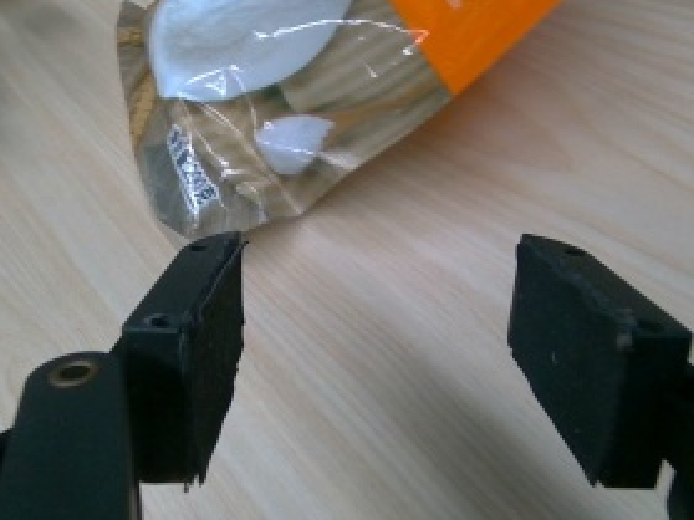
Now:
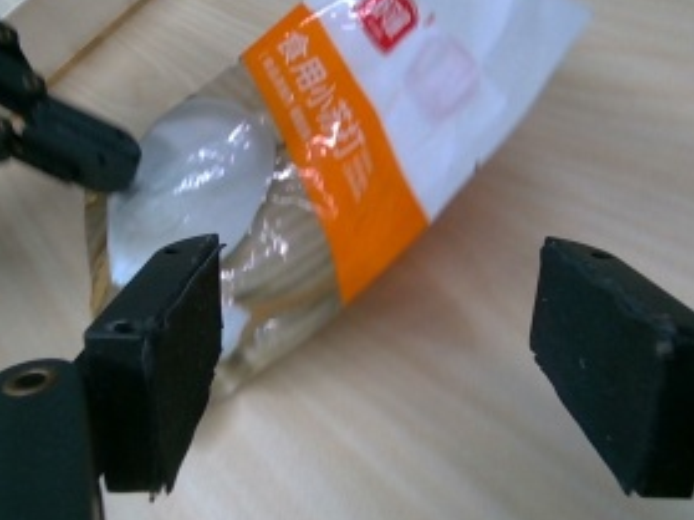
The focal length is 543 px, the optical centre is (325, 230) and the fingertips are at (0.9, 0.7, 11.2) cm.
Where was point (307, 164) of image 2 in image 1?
out of view
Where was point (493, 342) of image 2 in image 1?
[590, 163]
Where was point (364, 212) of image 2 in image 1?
[466, 15]
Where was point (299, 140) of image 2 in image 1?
out of view
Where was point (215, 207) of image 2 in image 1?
[287, 24]
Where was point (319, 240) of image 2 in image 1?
[409, 53]
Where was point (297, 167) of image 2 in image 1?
out of view
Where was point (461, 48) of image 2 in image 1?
out of view
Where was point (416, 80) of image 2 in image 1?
out of view
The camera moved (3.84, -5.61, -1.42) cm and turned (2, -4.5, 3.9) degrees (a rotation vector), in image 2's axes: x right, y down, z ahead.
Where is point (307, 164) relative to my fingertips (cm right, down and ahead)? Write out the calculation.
Same point in image 1: out of view, so can't triangulate
Depth: about 20.2 cm
Right of the camera = (x - centre x) * depth / focal length = (307 - 325) * 20.2 / 543 = -0.7 cm
Down from the camera = (y - centre y) * depth / focal length = (164 - 230) * 20.2 / 543 = -2.5 cm
From the fingertips = (right, down, depth) - fingertips = (-0.7, -2.5, 20.2) - (0.9, 0.7, 11.2) = (-1.6, -3.2, 9.0) cm
Is that point where the fingertips would close? no
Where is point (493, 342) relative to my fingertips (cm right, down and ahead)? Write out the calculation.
Same point in image 1: (590, 163)
Lens distortion: small
Without the rotation = (590, 163) rotated by (-2, 4.5, -3.9) degrees = (639, 160)
Parallax in y = 160 - 342 = -182 px
Pixels from centre = 160 - 230 = -70 px
Depth = (focal length * move down - pixels from centre * move ahead) / parallax = (543 * (-5.61) - (-70) * (-1.42)) / (-182) = (-3046.23 - 99.4) / (-182) = -3145.63 / (-182) = 17.3 cm
Right of the camera = (x - centre x) * depth / focal length = (493 - 325) * 17.3 / 543 = 5.4 cm
Down from the camera = (y - centre y) * depth / focal length = (342 - 230) * 17.3 / 543 = 3.6 cm
From the fingertips = (right, down, depth) - fingertips = (5.4, 3.6, 17.3) - (0.9, 0.7, 11.2) = (4.5, 2.9, 6.1) cm
Is that point where the fingertips would close? no
